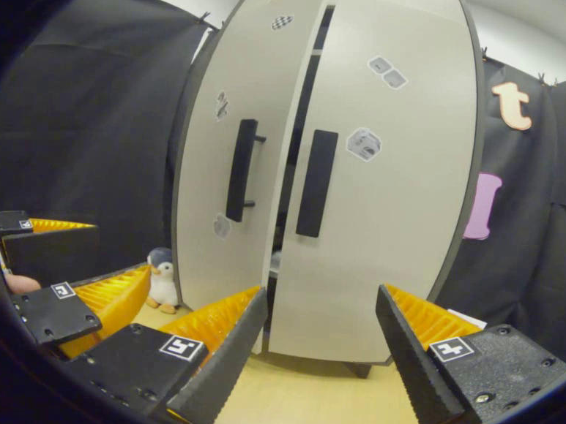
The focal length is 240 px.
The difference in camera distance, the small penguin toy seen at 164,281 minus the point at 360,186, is 35.7cm.
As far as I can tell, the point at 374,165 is 26.2cm from the camera.
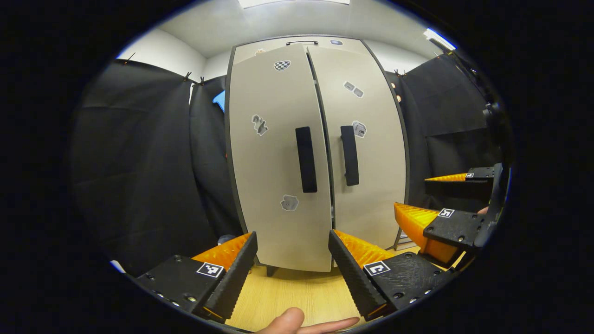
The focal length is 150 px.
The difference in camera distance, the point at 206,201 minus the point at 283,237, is 47.6cm.
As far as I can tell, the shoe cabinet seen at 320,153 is 29.2cm from the camera.
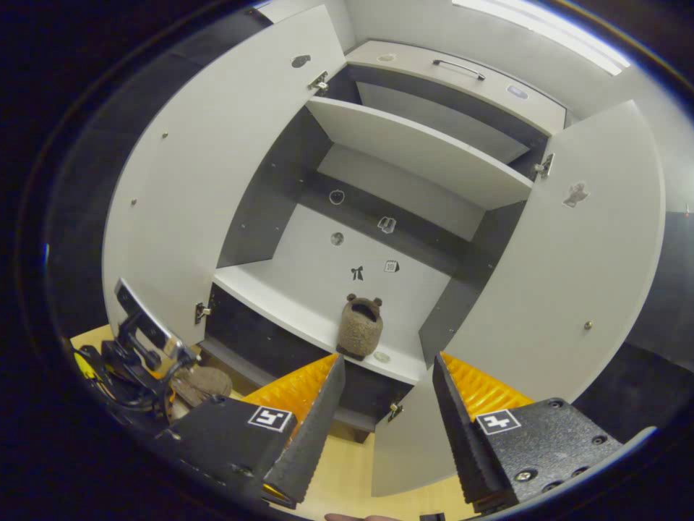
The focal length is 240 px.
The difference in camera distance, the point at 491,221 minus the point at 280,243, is -23.3cm.
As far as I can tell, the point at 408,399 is 34.9cm from the camera.
